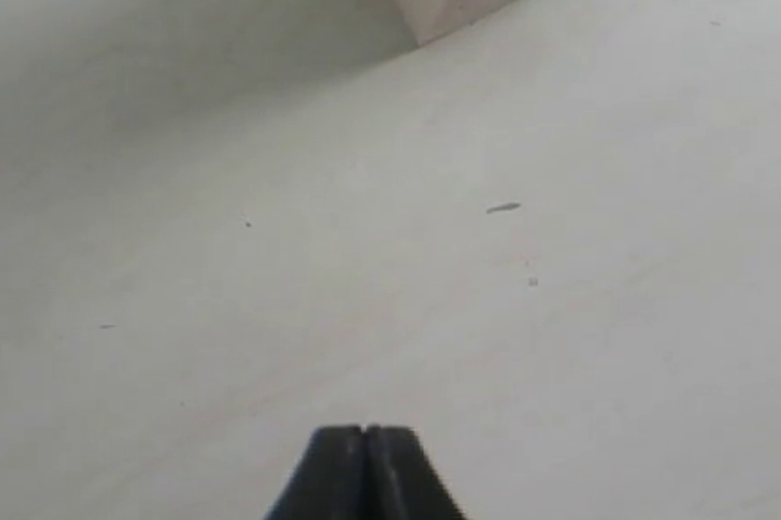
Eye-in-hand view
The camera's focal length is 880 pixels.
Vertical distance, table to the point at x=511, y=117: 0.0 centimetres
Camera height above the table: 35.1 centimetres
